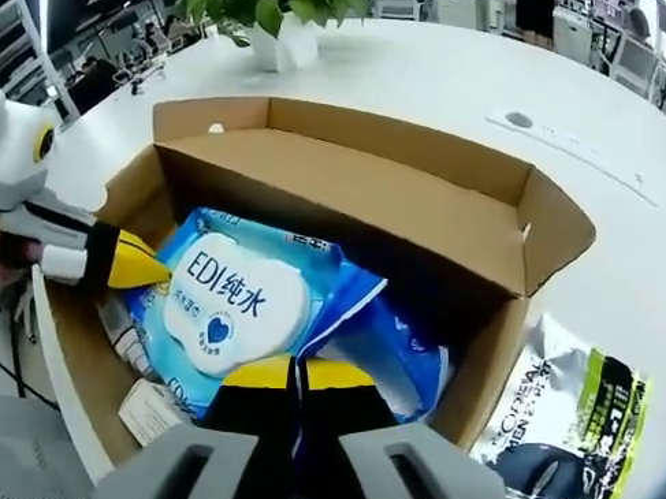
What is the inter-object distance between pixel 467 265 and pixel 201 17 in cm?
60.8

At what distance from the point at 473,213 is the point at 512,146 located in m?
0.184

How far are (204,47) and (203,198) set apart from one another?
51.60 inches

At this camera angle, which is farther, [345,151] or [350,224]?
[345,151]

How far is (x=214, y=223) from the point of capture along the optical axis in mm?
192

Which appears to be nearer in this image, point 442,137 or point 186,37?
point 442,137

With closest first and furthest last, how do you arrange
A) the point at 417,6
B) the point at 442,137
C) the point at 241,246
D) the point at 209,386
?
the point at 209,386
the point at 241,246
the point at 442,137
the point at 417,6

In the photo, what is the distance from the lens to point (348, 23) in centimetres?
75.4

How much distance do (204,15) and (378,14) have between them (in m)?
3.004

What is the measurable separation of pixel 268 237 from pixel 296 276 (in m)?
0.034

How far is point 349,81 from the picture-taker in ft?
1.385

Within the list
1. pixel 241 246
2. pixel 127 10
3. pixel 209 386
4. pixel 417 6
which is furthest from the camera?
pixel 127 10

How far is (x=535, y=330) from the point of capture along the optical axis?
15.8cm

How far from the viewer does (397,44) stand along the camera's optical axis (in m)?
0.539

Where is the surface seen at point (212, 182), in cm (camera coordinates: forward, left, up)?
(18.7, 8.5, 4.7)

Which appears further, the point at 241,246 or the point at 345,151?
the point at 345,151

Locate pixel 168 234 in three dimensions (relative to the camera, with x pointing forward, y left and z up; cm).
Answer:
(26.4, 16.9, 1.4)

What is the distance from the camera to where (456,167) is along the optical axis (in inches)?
8.98

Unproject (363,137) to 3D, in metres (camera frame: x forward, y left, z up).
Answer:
(0.266, -0.031, 0.109)

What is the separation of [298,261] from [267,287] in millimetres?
21

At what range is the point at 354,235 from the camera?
13.4 cm

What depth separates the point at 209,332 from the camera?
0.143 metres

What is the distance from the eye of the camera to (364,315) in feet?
0.402
